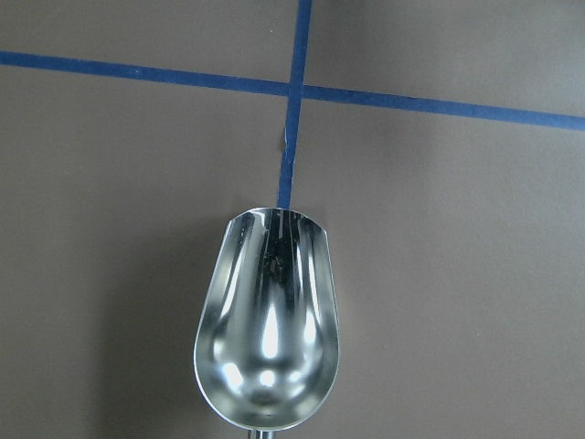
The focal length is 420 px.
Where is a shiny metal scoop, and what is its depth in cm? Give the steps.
Pixel: (267, 354)
Opposite edges: (203, 309), (337, 338)
Size in pixels = sqrt((337 - 203)^2 + (338 - 309)^2) = 137 px
Physical size ≈ 9.7 cm
Depth = focal length * physical size / size in pixels = 420 * 9.7 / 137 = 29.7 cm
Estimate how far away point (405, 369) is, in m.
0.327
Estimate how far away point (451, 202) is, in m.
0.327
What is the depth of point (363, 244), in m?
0.325
